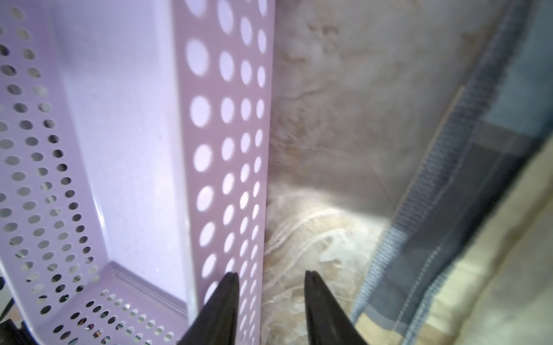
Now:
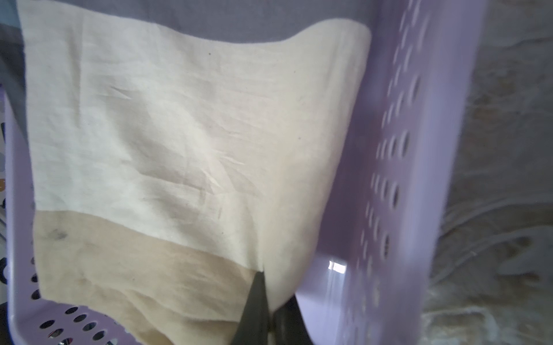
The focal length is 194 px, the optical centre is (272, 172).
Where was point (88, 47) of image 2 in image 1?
out of view
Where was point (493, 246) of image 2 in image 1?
[314, 244]
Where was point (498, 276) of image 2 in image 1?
[320, 262]
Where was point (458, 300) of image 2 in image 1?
[303, 279]
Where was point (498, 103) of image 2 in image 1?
[298, 142]
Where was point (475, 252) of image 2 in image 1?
[306, 248]
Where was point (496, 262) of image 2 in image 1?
[317, 254]
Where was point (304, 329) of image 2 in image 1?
on the gripper
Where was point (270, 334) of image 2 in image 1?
on the gripper
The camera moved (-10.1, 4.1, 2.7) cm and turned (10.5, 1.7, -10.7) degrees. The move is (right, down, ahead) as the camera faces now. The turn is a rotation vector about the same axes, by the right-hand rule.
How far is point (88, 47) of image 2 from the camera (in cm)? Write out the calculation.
Same point in image 1: out of view, so can't triangulate
Estimated depth ≈ 10.7 cm
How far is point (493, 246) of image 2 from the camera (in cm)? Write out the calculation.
Same point in image 1: (314, 244)
Lens distortion: small
With the camera's turn undone = (314, 244) rotated by (-10.5, -1.7, 10.7) degrees = (293, 294)
Parallax in x = 293 - 493 = -200 px
Pixels from centre = 293 - 272 = 21 px
Depth = (focal length * move right - pixels from centre * move ahead) / parallax = (194 * (-10.1) - 21 * 2.7) / (-200) = (-1959.4 - 56.7) / (-200) = -2016.1 / (-200) = 10.1 cm
